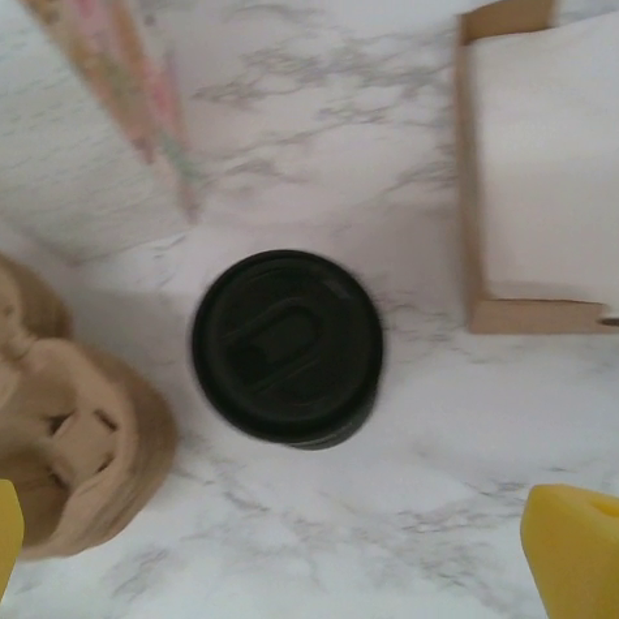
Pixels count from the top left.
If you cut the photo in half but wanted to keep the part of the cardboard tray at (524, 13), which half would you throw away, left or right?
Left
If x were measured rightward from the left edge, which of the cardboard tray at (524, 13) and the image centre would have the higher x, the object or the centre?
The object
